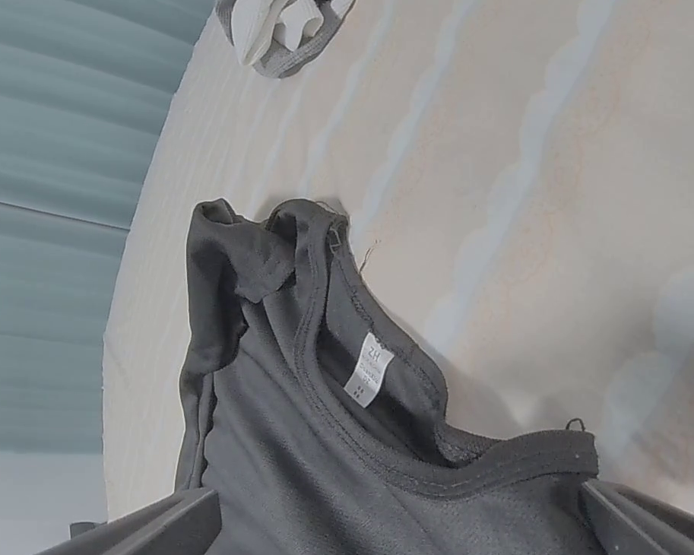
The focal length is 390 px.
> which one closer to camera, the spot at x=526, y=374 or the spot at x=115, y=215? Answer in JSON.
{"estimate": "spot at x=526, y=374"}
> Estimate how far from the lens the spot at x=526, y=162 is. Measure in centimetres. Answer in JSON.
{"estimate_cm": 13.3}
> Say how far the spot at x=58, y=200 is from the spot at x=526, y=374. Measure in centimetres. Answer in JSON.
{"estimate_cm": 177.6}
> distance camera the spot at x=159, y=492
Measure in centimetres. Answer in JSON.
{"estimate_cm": 46.3}
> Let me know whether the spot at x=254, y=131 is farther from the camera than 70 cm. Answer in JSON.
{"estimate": false}
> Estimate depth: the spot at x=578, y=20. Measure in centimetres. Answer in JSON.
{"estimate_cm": 12.1}
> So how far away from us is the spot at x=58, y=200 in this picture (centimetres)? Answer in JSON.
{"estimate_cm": 137.8}
